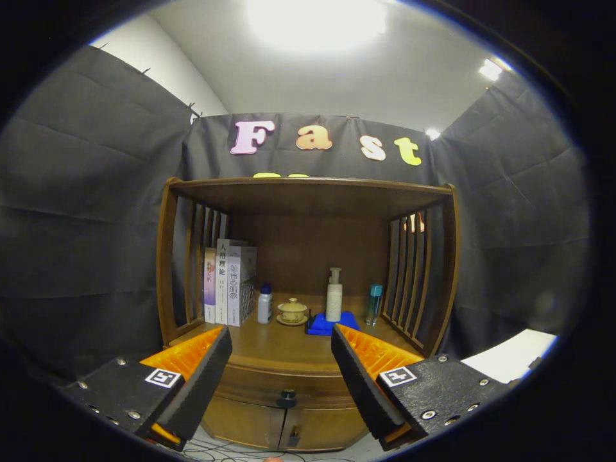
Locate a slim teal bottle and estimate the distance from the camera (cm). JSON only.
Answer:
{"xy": [375, 303], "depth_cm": 56.1}

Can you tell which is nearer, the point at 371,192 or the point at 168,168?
the point at 371,192

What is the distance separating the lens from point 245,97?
7.484ft

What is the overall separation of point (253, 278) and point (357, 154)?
113.1 cm

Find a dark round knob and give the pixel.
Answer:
(285, 399)

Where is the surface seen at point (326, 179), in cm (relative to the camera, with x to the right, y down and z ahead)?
(3.1, -9.5, 33.1)

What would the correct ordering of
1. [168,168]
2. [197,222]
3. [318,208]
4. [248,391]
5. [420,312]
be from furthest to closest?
[168,168], [318,208], [197,222], [420,312], [248,391]

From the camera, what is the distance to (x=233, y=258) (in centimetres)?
49.2

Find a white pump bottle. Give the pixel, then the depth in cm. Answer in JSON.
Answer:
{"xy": [333, 296], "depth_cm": 57.1}

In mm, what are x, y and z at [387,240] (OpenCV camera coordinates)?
(269, 33, 670)

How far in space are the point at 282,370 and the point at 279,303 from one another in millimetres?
348

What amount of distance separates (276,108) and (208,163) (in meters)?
2.157

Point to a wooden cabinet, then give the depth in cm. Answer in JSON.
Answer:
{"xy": [307, 257], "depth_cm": 66.8}

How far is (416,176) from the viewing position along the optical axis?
1340mm

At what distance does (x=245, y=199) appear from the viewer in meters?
0.446

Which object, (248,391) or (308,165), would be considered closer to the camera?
(248,391)

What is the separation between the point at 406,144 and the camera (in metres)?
1.407

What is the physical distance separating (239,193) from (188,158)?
37.67 inches

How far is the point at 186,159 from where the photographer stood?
3.414 feet

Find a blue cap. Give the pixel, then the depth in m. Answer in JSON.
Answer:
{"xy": [266, 289], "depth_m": 0.537}

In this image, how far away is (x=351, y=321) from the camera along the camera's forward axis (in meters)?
0.540

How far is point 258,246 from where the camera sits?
2.197 ft

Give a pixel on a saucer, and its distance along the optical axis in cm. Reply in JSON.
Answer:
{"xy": [287, 323], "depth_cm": 52.2}
